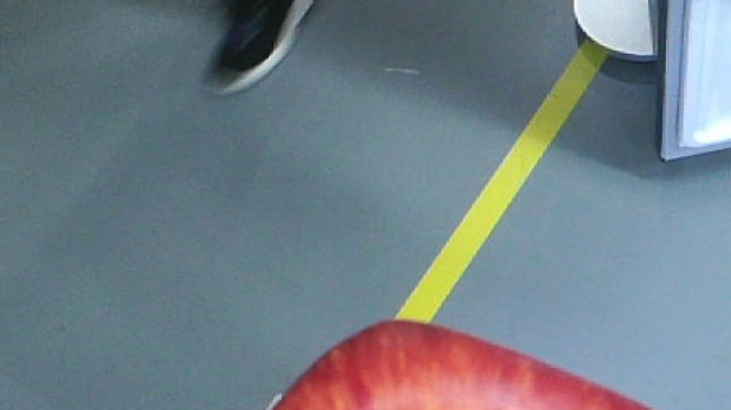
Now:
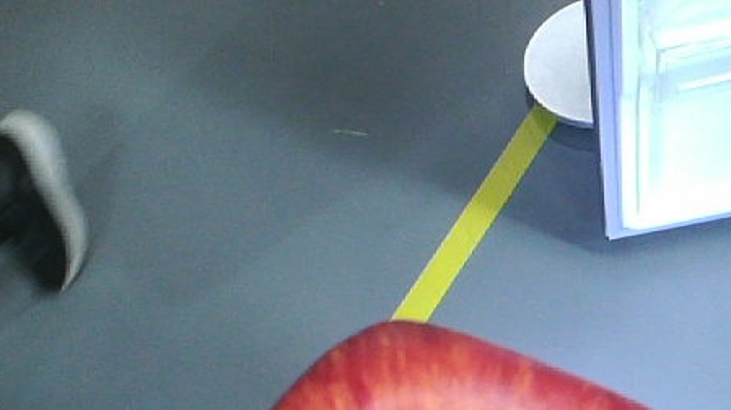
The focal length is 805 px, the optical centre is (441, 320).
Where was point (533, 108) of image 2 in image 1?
[583, 43]
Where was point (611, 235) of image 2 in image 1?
[667, 155]
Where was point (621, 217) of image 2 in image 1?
[679, 134]
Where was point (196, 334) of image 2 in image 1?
[255, 259]
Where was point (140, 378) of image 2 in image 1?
[202, 300]
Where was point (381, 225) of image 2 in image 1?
[435, 155]
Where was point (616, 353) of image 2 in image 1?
[670, 271]
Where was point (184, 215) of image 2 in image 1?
[240, 149]
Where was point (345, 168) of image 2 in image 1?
[398, 103]
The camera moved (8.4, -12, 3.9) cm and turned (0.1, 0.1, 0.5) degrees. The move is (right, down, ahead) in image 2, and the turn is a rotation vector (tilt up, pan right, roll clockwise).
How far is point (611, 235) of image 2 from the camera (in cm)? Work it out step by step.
Match in image 1: (667, 155)
Lens distortion: small
Without the rotation = (667, 155) rotated by (-0.1, -0.1, -0.5) degrees = (664, 155)
Disparity in y = 155 - 235 = -80 px
Pixels from centre = 155 - 320 = -165 px
Depth = (focal length · move down - pixels from centre · move ahead) / disparity = (805 · (-12) - (-165) · 3.9) / (-80) = (-9660 - (-643.5)) / (-80) = -9016.5 / (-80) = 112.7 cm
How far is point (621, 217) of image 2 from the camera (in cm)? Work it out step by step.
Match in image 1: (679, 134)
Lens distortion: small
Without the rotation = (679, 134) rotated by (-0.1, -0.1, -0.5) degrees = (676, 134)
Disparity in y = 134 - 217 = -83 px
Pixels from centre = 134 - 320 = -186 px
Depth = (focal length · move down - pixels from centre · move ahead) / disparity = (805 · (-12) - (-186) · 3.9) / (-83) = (-9660 - (-725.4)) / (-83) = -8934.6 / (-83) = 107.6 cm
